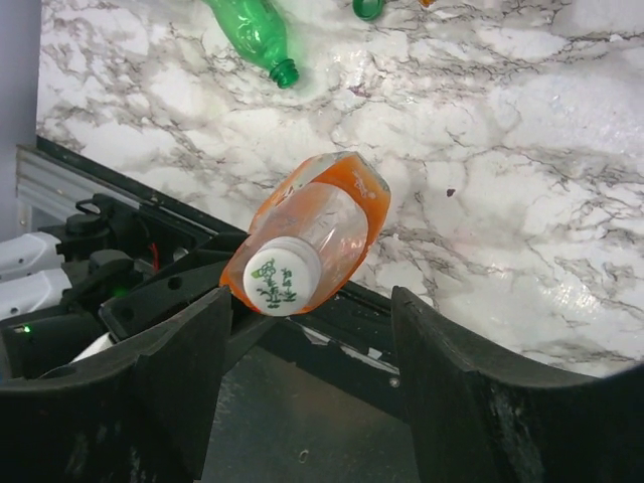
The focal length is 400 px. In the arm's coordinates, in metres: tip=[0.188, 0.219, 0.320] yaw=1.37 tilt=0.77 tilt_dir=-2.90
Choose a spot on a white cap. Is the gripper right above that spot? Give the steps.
White cap: at (281, 278)
Spot straight below the gripper: (364, 258)
Offset right in the picture ≈ -0.014 m
Offset up in the picture ≈ 0.005 m (measured parallel to the ground, though from here the point appears below the landing spot)
Picture right, in the arm's axes = (cos(yaw), sin(yaw)) = (cos(1.37), sin(1.37)) = (0.199, 0.980)
Picture up, in the arm's axes = (-sin(yaw), cos(yaw)) = (-0.980, 0.199)
Move = offset right · picture right + offset up · picture up = -0.014 · (0.199, 0.980) + 0.005 · (-0.980, 0.199) = (-0.008, -0.013) m
Goal = tip + move = (0.188, 0.219) + (-0.008, -0.013) = (0.180, 0.206) m
Distance to move = √((-0.008)² + (-0.013)²) = 0.015 m
Lined up (within 0.02 m)? 0.015 < 0.02, so yes
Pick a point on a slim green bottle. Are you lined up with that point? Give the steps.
Slim green bottle: at (254, 28)
Spot straight below the gripper: (364, 258)
Offset right in the picture ≈ -0.176 m
Offset up in the picture ≈ 0.194 m
Picture right, in the arm's axes = (cos(yaw), sin(yaw)) = (cos(1.37), sin(1.37)) = (0.199, 0.980)
Picture up, in the arm's axes = (-sin(yaw), cos(yaw)) = (-0.980, 0.199)
Move = offset right · picture right + offset up · picture up = -0.176 · (0.199, 0.980) + 0.194 · (-0.980, 0.199) = (-0.225, -0.134) m
Goal = tip + move = (0.188, 0.219) + (-0.225, -0.134) = (-0.037, 0.085) m
Distance to move = √((-0.225)² + (-0.134)²) = 0.262 m
Lined up (within 0.02 m)? 0.262 ≥ 0.02, so no
